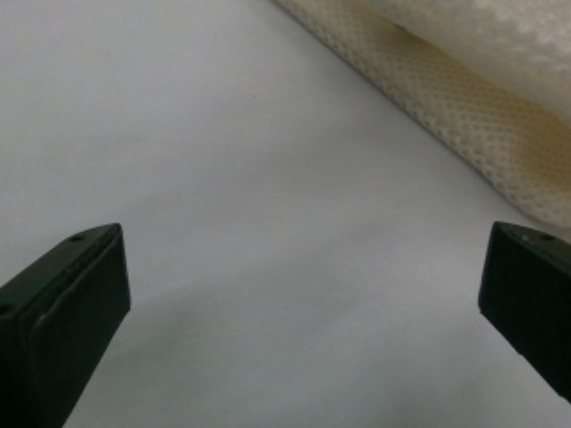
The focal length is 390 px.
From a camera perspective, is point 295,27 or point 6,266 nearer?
point 6,266

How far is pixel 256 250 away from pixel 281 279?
13 mm

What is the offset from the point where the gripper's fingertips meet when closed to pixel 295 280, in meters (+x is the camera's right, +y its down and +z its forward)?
(-0.001, 0.015, 0.017)

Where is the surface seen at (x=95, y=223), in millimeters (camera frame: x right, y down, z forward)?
(-64, 3, 127)

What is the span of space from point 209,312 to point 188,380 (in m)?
0.020

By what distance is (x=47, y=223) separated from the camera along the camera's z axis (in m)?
0.125

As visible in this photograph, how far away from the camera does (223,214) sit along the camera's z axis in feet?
0.447

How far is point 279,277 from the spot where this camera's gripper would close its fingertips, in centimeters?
2.2

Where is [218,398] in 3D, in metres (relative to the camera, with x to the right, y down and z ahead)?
(-0.020, 0.054, 0.111)

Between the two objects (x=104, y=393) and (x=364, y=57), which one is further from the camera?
(x=364, y=57)

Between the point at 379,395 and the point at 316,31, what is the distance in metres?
0.152

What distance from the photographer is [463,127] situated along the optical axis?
0.158 metres

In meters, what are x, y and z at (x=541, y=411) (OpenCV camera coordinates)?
(0.079, 0.061, 0.123)

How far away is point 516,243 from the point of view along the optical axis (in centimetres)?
8.3

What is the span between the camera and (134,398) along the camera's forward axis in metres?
0.108

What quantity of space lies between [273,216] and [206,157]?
3.4 cm

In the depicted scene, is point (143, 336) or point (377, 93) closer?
point (143, 336)

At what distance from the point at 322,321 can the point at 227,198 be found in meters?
0.054

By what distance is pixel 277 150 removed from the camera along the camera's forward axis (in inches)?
5.97

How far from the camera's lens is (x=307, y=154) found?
0.153 meters

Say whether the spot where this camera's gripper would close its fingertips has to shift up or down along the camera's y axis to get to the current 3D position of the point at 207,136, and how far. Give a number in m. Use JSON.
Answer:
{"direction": "up", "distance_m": 0.038}

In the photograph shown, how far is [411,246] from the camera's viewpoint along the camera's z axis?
0.468 ft

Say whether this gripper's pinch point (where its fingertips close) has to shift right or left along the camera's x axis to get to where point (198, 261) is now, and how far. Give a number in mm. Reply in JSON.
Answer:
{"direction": "left", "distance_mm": 33}

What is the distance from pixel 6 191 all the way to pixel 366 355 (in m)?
0.132

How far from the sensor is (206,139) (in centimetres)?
14.8
